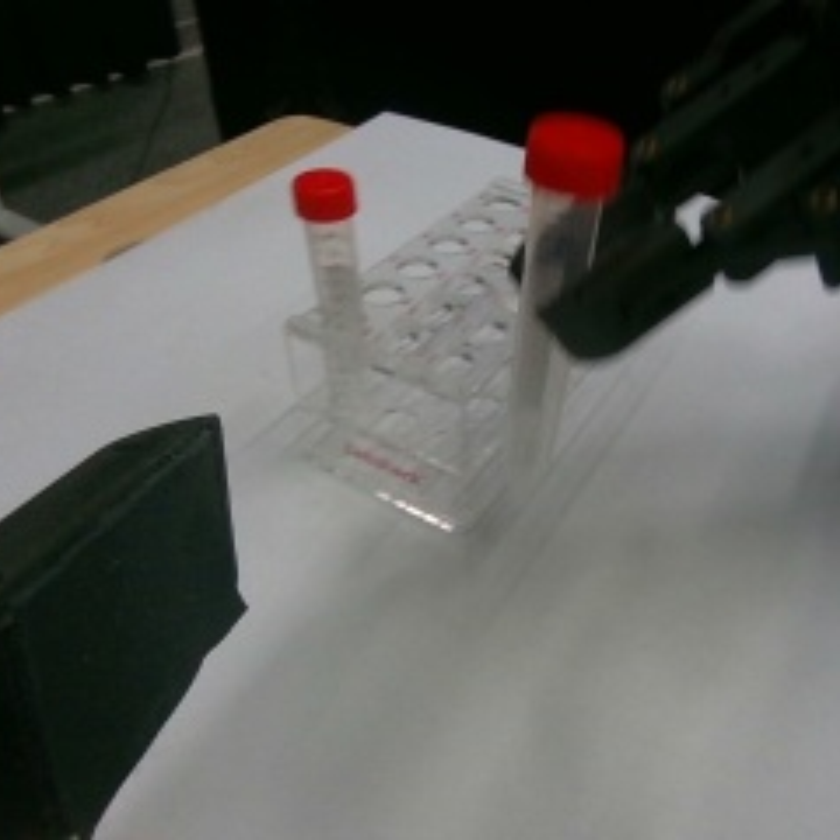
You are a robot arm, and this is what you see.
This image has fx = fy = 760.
[request] Edge to edge, how wide is the red cap at column 575, row 141?
[1] 2.0 cm [2] 0.2 cm [3] 0.9 cm [4] 0.4 cm
[reply] [1]
[request] What's the camera's distance to the red cap at column 575, row 141?
[1] 15.9 cm [2] 10.4 cm
[reply] [1]
